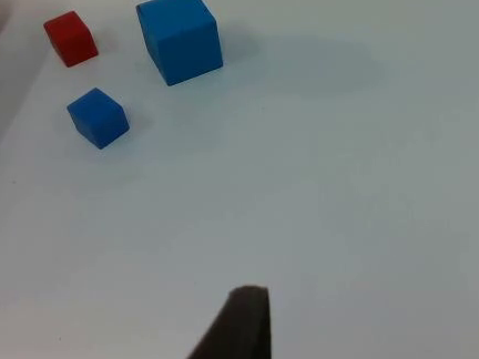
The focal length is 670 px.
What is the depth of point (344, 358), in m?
0.398
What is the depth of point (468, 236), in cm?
45.1
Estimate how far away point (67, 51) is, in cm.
55.7
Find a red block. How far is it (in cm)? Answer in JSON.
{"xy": [70, 36], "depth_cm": 55.1}
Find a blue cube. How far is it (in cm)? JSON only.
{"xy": [179, 26], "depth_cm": 51.8}
